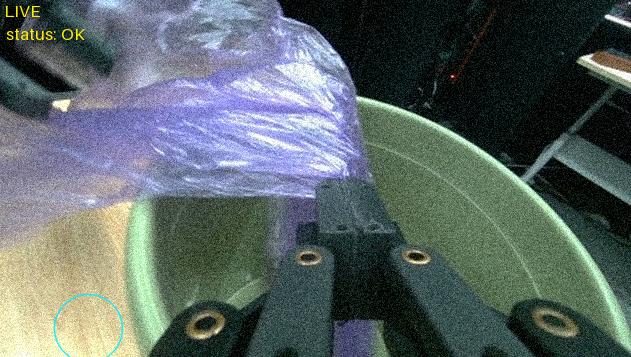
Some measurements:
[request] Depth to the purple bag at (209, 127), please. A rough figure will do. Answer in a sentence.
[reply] In this image, the depth of the purple bag at (209, 127) is roughly 131 millimeters.
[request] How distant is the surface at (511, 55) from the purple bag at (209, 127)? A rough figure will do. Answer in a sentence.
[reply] The straight-line distance between the purple bag at (209, 127) and the surface at (511, 55) is 1865 millimeters.
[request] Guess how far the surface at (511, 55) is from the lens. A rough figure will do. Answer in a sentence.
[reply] Looking through the camera, the surface at (511, 55) is about 1581 millimeters away.
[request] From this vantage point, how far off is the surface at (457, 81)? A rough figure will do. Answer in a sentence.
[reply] Relative to the camera, the surface at (457, 81) sits at a depth of 1926 millimeters.
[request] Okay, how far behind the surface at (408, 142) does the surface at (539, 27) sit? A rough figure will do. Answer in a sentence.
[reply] The camera's distance to the surface at (539, 27) is greater than its distance to the surface at (408, 142) by 1196 millimeters.
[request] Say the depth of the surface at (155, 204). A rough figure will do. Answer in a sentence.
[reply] From where the picture was taken, the surface at (155, 204) is about 117 millimeters away.
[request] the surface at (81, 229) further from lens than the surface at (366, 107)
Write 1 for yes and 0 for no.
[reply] 1
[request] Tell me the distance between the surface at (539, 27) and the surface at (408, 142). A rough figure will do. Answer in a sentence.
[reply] Going straight from the surface at (539, 27) to the surface at (408, 142) covers 1654 millimeters.
